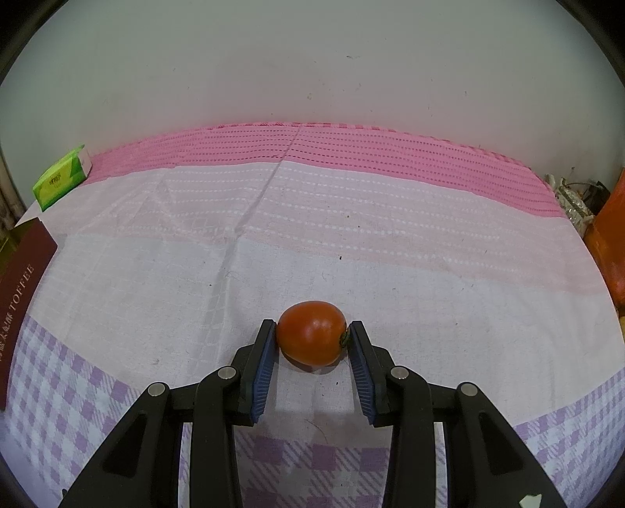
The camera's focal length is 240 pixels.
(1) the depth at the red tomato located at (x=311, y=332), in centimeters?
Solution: About 10.3cm
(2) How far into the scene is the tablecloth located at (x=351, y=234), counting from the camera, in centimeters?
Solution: About 17.8cm
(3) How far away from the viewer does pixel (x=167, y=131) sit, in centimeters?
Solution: About 35.4cm
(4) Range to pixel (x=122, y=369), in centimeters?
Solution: About 10.4cm
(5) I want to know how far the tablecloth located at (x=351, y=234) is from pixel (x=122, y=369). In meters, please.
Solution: About 0.186m
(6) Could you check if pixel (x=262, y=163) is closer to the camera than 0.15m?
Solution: No
